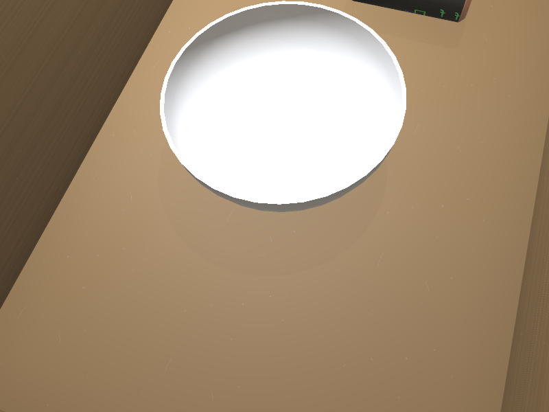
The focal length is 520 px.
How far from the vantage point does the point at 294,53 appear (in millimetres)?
465

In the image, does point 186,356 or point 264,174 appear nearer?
point 186,356

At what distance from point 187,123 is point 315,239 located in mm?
142

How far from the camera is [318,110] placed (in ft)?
1.53

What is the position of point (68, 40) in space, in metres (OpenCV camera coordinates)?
(-0.157, -0.126, 0.400)

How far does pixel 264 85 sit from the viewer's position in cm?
47.3

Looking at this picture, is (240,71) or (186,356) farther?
(240,71)

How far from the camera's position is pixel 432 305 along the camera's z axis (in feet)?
1.28

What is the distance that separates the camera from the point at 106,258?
1.390 feet

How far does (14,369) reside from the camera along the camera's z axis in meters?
0.39

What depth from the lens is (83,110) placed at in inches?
17.46

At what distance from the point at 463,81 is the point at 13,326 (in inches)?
16.95

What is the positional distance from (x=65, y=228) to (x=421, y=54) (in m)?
0.35

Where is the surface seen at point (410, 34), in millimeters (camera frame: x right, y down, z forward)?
(130, -163, 500)

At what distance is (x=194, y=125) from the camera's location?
439 mm

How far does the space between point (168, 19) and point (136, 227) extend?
0.23 metres

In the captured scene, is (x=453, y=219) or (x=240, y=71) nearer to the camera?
(x=453, y=219)
